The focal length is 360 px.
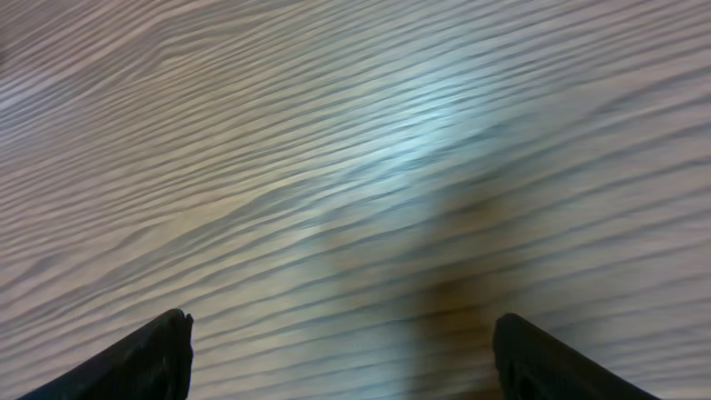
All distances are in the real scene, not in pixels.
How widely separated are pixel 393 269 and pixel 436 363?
4.6 centimetres

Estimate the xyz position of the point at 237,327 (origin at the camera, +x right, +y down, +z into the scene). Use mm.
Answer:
(-59, 66, 185)

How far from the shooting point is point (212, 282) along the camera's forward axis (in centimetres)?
18.7

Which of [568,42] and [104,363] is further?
[568,42]

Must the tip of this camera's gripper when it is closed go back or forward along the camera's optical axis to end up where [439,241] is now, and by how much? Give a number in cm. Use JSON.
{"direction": "forward", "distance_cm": 6.1}

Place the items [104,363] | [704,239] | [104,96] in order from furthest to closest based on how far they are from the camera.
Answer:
1. [104,96]
2. [704,239]
3. [104,363]

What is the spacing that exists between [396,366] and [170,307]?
12.4 centimetres

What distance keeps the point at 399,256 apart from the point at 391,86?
0.075 meters

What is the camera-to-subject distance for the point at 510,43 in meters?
0.144

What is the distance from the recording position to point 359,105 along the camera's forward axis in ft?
0.529

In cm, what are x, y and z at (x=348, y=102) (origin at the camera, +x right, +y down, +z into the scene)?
(-0.2, -4.3, 16.3)

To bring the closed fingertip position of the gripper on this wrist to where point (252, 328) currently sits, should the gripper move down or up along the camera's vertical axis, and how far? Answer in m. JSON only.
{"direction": "down", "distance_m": 0.031}

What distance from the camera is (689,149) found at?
131 millimetres

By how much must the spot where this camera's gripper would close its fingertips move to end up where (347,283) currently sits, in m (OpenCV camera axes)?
(-0.002, 0.005, 0.073)

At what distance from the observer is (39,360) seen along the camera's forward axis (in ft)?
0.731

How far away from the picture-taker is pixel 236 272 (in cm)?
18.3

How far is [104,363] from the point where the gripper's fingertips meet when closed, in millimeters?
54

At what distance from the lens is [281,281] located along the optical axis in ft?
0.580

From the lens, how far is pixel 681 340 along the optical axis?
0.135 metres

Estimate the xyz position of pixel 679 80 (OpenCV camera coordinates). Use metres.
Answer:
(0.119, -0.043, 0.130)

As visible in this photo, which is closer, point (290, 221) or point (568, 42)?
point (568, 42)

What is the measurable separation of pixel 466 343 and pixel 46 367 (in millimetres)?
252

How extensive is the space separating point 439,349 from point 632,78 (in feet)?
0.435

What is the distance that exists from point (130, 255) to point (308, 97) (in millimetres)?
134

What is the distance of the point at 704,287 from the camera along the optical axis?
13.2 cm

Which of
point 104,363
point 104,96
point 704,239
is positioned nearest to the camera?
point 104,363
